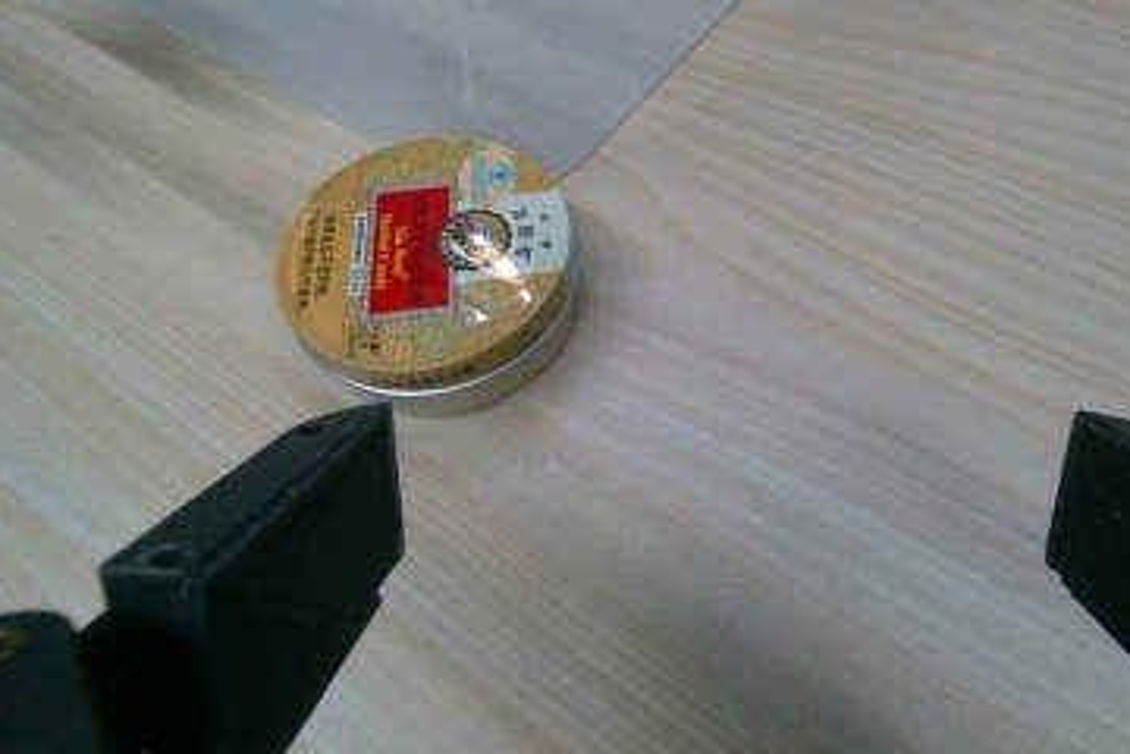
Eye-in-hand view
Prompt: Quick one: is the gold tin at pixel column 431, row 271 under 20 cm wide? Answer yes or no.
Response: yes

Prompt: How far does the camera sit from the gold tin at pixel column 431, row 271?
Response: 15.7 cm

